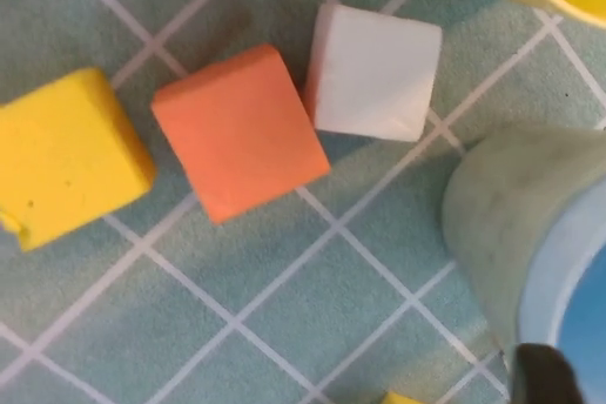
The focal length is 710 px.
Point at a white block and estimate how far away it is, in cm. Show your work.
Location: (372, 72)
Opposite edges: (311, 62), (433, 87)
Size in the image = √((433 − 311)² + (87 − 62)²) = 125 px
True size ≈ 3.5 cm
Depth = focal length × true size ÷ size in the image = 710 × 3.5 ÷ 125 = 19.9 cm
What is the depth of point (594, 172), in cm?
16.4
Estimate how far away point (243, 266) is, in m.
0.237
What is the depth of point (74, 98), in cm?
17.7
